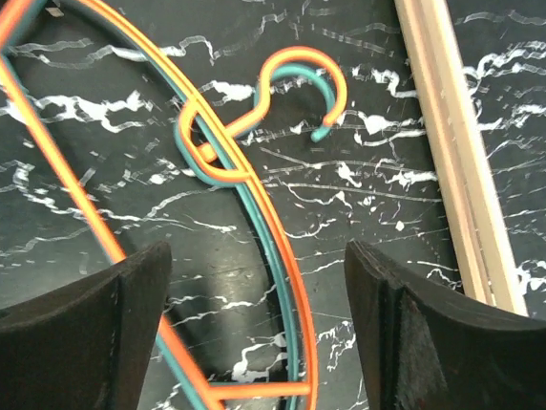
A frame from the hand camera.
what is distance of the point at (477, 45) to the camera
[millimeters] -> 326 mm
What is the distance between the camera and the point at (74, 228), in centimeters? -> 23.1 cm
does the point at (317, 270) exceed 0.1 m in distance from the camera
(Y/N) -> Y
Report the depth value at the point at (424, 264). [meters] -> 0.269 m
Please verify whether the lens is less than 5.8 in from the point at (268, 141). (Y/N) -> N
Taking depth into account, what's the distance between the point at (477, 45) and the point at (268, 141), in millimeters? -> 215 mm
